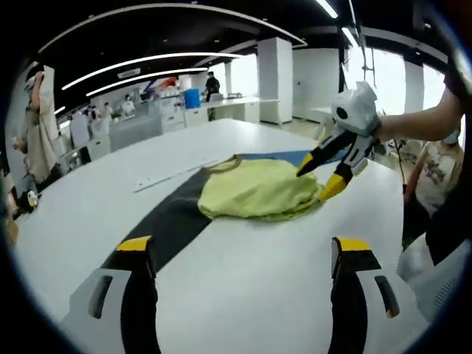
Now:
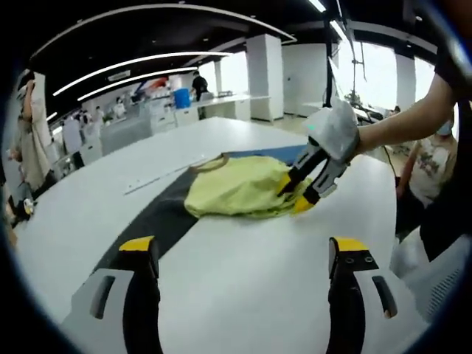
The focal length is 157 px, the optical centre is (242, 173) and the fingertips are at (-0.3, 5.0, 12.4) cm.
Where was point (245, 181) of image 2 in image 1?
[259, 183]
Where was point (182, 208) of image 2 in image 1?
[195, 209]
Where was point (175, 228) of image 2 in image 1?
[187, 229]
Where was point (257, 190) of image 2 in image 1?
[272, 193]
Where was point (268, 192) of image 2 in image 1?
[283, 195]
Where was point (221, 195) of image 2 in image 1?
[235, 197]
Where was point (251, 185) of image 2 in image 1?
[266, 188]
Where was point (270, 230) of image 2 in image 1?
[284, 233]
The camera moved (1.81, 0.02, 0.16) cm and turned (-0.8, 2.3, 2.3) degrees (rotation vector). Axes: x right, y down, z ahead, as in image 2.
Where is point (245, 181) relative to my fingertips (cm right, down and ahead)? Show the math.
Match in image 1: (259, 183)
Lens distortion: small
With the camera's turn undone = (259, 183) rotated by (0.8, -2.3, -2.3) degrees = (253, 180)
Shift in x = 253 - 245 = 8 px, too small to triangulate
Estimated depth ≈ 31.4 cm
Right of the camera = (x - centre x) · depth / focal length = (245 - 242) · 31.4 / 157 = 0.6 cm
Down from the camera = (y - centre y) · depth / focal length = (181 - 173) · 31.4 / 157 = 1.6 cm
From the fingertips = (right, down, depth) - fingertips = (0.6, 1.6, 31.4) - (-0.3, 5.0, 12.4) = (0.9, -3.4, 19.0) cm
Is that point where the fingertips would close? no
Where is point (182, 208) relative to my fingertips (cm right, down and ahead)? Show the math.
Match in image 1: (195, 209)
Lens distortion: small
With the camera's turn undone = (195, 209) rotated by (0.8, -2.3, -2.3) degrees = (190, 209)
Shift in x = 190 - 182 = 8 px, too small to triangulate
Estimated depth ≈ 30.6 cm
Right of the camera ≈ -12.5 cm
Down from the camera ≈ 7.2 cm
From the fingertips = (right, down, depth) - fingertips = (-12.5, 7.2, 30.6) - (-0.3, 5.0, 12.4) = (-12.2, 2.2, 18.2) cm
Is that point where the fingertips would close? no
